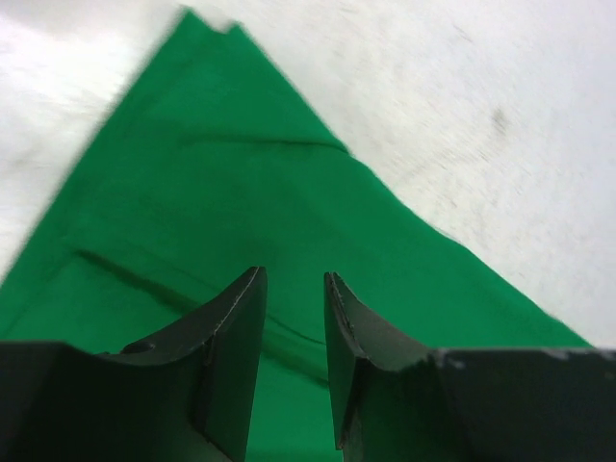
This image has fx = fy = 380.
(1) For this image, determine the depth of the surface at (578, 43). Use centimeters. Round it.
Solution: Around 28 centimeters.
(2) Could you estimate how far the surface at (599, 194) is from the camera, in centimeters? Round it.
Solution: Its depth is about 32 centimeters.
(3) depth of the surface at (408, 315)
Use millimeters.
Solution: Roughly 269 millimeters.
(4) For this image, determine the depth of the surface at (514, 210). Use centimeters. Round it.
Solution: 29 centimeters or so.
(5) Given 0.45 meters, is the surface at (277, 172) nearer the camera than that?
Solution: yes
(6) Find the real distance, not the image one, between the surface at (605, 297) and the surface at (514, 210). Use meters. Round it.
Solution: My estimate is 0.17 meters.
